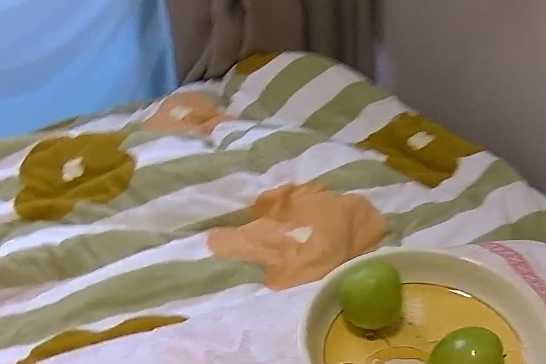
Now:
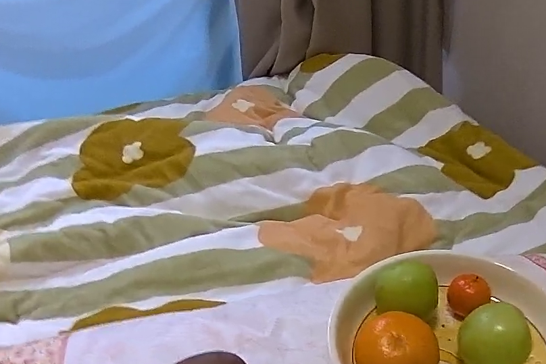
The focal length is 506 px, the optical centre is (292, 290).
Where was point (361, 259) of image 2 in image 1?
[314, 260]
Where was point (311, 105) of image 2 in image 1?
[247, 107]
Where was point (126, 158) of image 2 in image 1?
[66, 176]
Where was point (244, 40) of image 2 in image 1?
[176, 46]
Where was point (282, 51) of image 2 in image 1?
[215, 55]
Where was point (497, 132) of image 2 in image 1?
[438, 120]
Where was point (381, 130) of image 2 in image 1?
[321, 127]
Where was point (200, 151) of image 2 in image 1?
[141, 163]
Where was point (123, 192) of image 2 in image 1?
[66, 211]
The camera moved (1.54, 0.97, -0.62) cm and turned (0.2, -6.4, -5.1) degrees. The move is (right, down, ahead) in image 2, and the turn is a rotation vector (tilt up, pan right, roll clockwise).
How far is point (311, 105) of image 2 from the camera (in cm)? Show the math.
Match in image 1: (247, 107)
Lens distortion: too large to triangulate
Estimated depth ≈ 117.3 cm
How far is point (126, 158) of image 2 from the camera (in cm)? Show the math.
Match in image 1: (66, 176)
Lens distortion: too large to triangulate
Estimated depth ≈ 93.6 cm
